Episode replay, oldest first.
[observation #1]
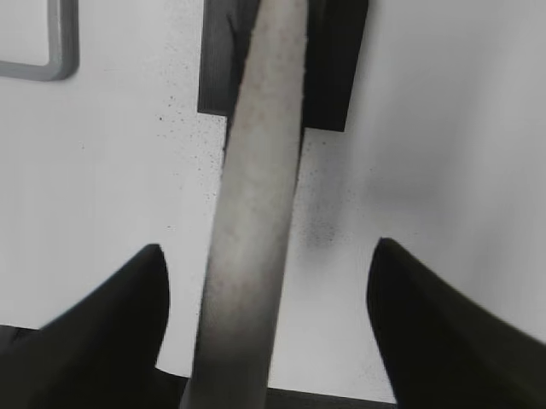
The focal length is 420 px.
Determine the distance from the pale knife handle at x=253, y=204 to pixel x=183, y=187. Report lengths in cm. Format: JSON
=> {"answer_cm": 16.2}
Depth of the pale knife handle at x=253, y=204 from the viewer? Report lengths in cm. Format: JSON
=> {"answer_cm": 8.6}
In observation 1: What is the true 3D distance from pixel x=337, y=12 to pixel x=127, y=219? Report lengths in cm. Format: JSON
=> {"answer_cm": 16.3}
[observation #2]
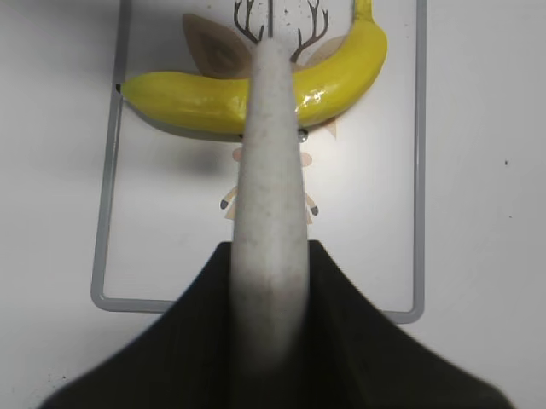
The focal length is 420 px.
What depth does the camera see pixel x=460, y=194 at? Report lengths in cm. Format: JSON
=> {"answer_cm": 30.4}
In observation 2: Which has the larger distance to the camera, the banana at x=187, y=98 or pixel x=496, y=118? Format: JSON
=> {"answer": "pixel x=496, y=118"}
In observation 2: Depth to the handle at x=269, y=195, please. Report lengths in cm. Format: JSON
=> {"answer_cm": 10.2}
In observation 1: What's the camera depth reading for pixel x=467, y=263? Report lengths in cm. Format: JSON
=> {"answer_cm": 25.4}
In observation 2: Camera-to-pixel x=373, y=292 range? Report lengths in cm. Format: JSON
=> {"answer_cm": 29.4}
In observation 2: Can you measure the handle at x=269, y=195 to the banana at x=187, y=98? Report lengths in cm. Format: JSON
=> {"answer_cm": 18.2}
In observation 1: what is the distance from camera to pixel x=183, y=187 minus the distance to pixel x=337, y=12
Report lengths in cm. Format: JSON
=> {"answer_cm": 3.8}
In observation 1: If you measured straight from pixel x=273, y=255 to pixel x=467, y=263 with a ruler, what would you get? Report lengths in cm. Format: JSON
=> {"answer_cm": 20.3}
